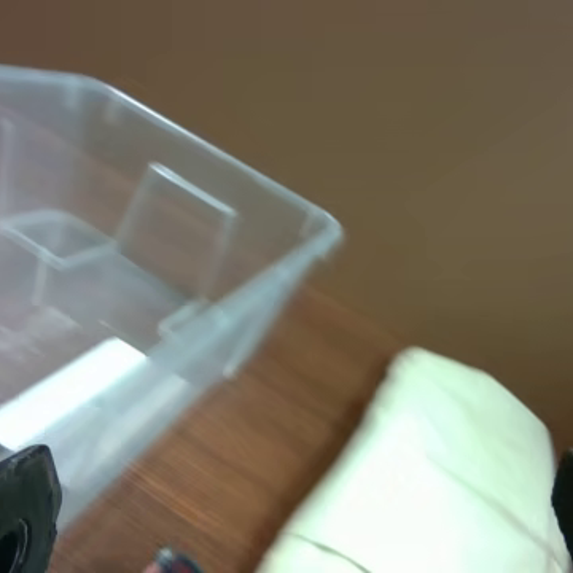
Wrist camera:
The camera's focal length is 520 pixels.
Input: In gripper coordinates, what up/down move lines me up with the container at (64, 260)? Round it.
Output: Down by 9 cm.
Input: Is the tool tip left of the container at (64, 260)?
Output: no
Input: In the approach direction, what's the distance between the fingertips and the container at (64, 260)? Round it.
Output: About 33 cm.
